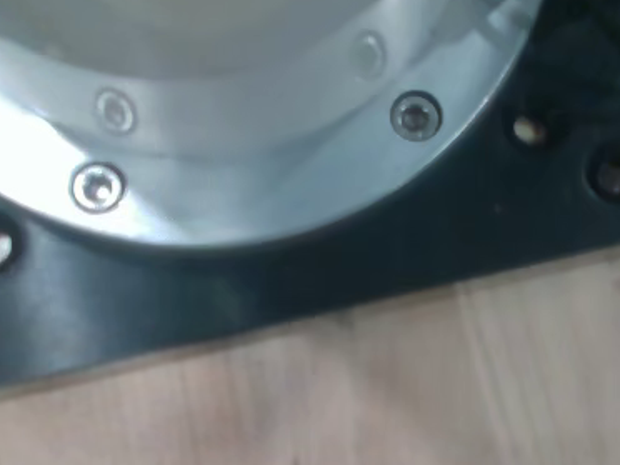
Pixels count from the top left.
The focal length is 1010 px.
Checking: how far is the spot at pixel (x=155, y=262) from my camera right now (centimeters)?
Its depth is about 17.7 centimeters.

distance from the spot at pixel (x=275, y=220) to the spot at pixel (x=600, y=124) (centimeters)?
Best guess: 6.0 centimeters.

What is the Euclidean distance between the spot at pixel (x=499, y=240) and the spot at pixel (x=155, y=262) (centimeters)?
Close to 5.9 centimeters.

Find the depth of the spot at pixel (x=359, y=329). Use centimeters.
Close to 17.7 centimeters.

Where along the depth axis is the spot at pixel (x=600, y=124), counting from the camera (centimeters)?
The depth is 17.8 centimeters.

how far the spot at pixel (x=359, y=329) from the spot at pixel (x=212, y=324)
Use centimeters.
It comes to 2.5 centimeters.

